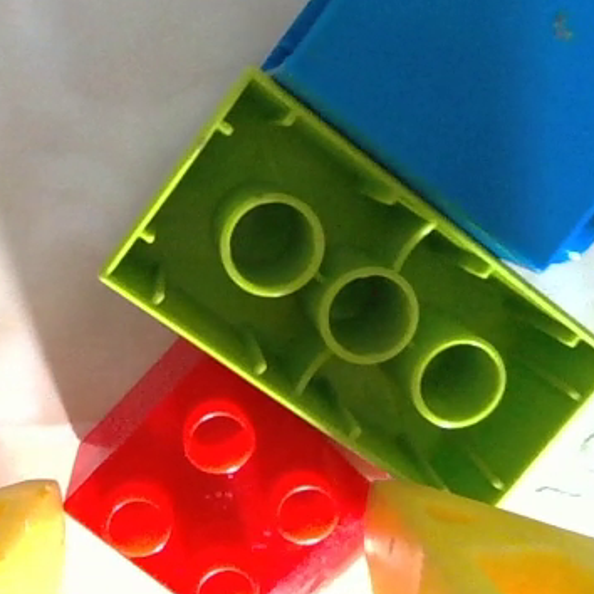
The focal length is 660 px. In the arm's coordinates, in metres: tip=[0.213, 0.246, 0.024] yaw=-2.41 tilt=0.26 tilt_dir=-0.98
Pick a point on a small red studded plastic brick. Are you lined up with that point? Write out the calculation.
Small red studded plastic brick: at (222, 484)
Spot straight below the gripper: (217, 513)
Gap right in the image: about 0.001 m
Gap up in the image: about 0.006 m
Image right, in the arm's axes = (cos(yaw), sin(yaw)) = (cos(-2.41), sin(-2.41)) = (-0.744, -0.668)
Image up, in the arm's axes = (-sin(yaw), cos(yaw)) = (0.668, -0.744)
Move = gap right * image right + gap up * image up = 0.001 * (-0.744, -0.668) + 0.006 * (0.668, -0.744) = (0.003, -0.005) m
Target = tip + move = (0.213, 0.246) + (0.003, -0.005) = (0.216, 0.241) m
Distance to move = sqrt(0.003^2 + (-0.005)^2) = 0.006 m
Lined up (within 0.02 m)? 0.006 < 0.02, so yes
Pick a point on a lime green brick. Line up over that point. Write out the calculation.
Lime green brick: at (356, 309)
Spot straight below the gripper: (217, 513)
Gap right in the image: about 0.018 m
Gap up in the image: about 0.029 m
Image right, in the arm's axes = (cos(yaw), sin(yaw)) = (cos(-2.41), sin(-2.41)) = (-0.744, -0.668)
Image up, in the arm's axes = (-sin(yaw), cos(yaw)) = (0.668, -0.744)
Move = gap right * image right + gap up * image up = 0.018 * (-0.744, -0.668) + 0.029 * (0.668, -0.744) = (0.006, -0.034) m
Target = tip + move = (0.213, 0.246) + (0.006, -0.034) = (0.219, 0.212) m
Distance to move = sqrt(0.006^2 + (-0.034)^2) = 0.035 m
Lined up before moving (within 0.02 m)? 0.035 >= 0.02, so no
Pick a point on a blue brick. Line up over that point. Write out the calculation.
Blue brick: at (499, 56)
Spot straight below the gripper: (217, 513)
Gap right in the image: about 0.031 m
Gap up in the image: about 0.061 m
Image right, in the arm's axes = (cos(yaw), sin(yaw)) = (cos(-2.41), sin(-2.41)) = (-0.744, -0.668)
Image up, in the arm's axes = (-sin(yaw), cos(yaw)) = (0.668, -0.744)
Move = gap right * image right + gap up * image up = 0.031 * (-0.744, -0.668) + 0.061 * (0.668, -0.744) = (0.018, -0.066) m
Target = tip + move = (0.213, 0.246) + (0.018, -0.066) = (0.231, 0.180) m
Distance to move = sqrt(0.018^2 + (-0.066)^2) = 0.068 m
Lined up before moving (within 0.02 m)? 0.068 >= 0.02, so no
